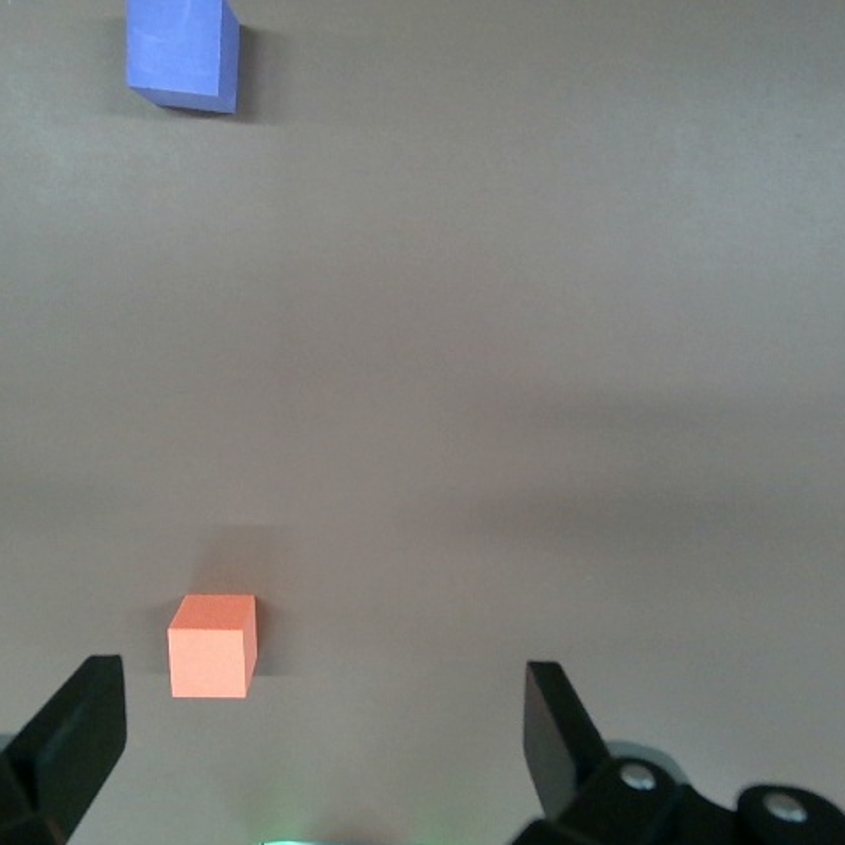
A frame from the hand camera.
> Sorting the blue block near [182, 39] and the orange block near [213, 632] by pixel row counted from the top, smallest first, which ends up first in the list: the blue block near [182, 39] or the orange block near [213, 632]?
The blue block
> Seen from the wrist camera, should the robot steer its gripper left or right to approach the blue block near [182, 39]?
Left
